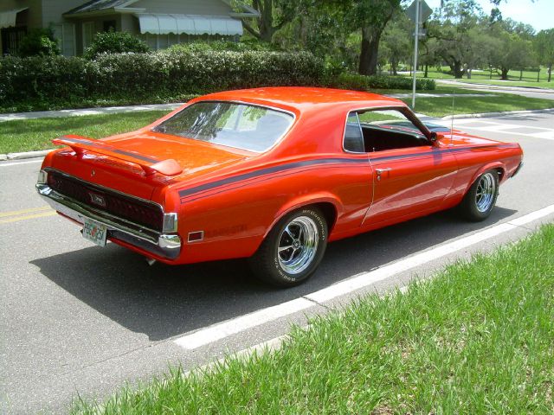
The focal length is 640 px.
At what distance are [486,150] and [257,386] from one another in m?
4.60

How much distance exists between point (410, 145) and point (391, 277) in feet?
5.13

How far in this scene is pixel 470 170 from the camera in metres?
6.57

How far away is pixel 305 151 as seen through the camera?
5.00m

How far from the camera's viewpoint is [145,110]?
16.5 meters

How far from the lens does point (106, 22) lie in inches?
1075

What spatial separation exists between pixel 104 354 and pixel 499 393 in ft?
7.40

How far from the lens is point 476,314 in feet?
13.6

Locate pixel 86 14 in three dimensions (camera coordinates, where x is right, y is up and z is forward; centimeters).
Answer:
(-788, 802, 2633)

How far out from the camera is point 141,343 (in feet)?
13.2

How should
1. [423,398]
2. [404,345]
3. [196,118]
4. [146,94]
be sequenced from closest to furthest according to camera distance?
[423,398], [404,345], [196,118], [146,94]

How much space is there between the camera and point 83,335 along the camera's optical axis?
13.4 ft

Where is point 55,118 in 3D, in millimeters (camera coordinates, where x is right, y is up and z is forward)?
(-5066, 2032, 14547)

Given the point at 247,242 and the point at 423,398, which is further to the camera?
the point at 247,242

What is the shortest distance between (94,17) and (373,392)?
27216 millimetres

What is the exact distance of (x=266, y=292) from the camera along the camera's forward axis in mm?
4949

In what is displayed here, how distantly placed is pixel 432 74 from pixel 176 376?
8100 cm

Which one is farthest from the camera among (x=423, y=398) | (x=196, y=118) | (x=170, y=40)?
(x=170, y=40)

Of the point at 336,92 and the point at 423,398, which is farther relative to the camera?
the point at 336,92

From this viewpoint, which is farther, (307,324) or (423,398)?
(307,324)

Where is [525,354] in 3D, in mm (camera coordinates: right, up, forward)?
(1410, -836, 3598)

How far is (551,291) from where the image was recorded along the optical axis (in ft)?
14.9

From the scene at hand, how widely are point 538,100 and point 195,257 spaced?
86.3ft
